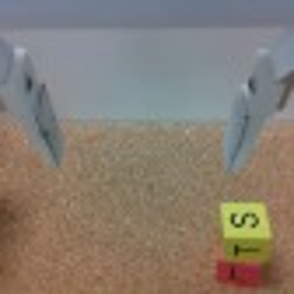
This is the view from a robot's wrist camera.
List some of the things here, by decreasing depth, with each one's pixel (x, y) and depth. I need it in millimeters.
1. red letter block: [239, 274], 309 mm
2. yellow letter block: [246, 236], 278 mm

